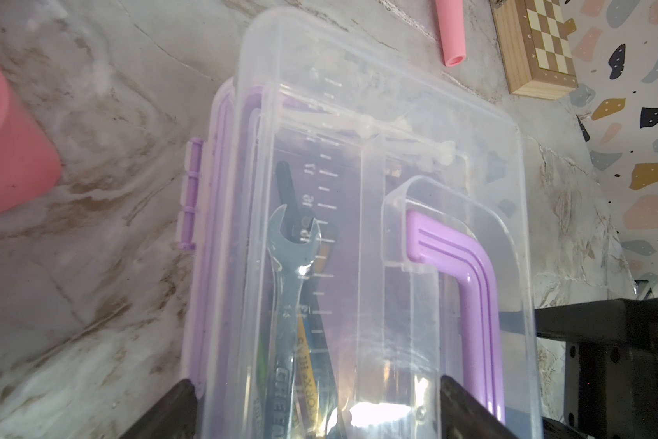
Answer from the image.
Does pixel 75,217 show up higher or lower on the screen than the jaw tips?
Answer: higher
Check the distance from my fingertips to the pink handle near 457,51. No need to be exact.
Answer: 360 mm
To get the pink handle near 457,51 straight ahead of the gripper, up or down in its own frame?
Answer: up
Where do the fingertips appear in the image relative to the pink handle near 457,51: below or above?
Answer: below
